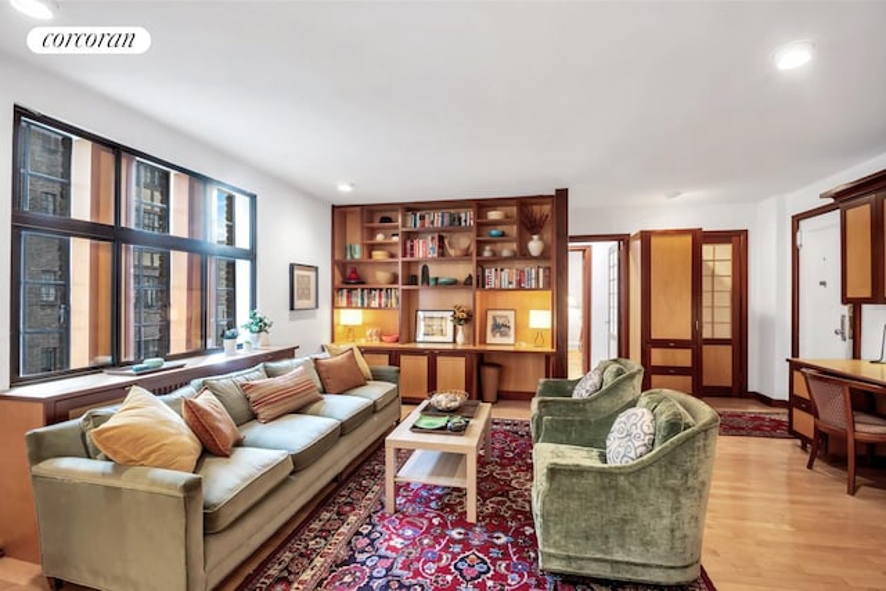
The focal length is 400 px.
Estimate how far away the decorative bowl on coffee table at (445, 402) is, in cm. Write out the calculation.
Opposite edges: (428, 403), (467, 400)
Physical size ~ 30.8 cm
Size in pixels = sqrt((467 - 428)**2 + (403 - 400)**2) = 39 px
Distance from the camera = focal length * physical size / size in pixels = 400 * 30.8 / 39 = 315.9 cm
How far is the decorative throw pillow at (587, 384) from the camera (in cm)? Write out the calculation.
Opposite edges: (571, 397), (603, 373)
Physical size ~ 30.1 cm
Size in pixels = sqrt((603 - 571)**2 + (397 - 373)**2) = 40 px
Distance from the camera = focal length * physical size / size in pixels = 400 * 30.1 / 40 = 301.0 cm
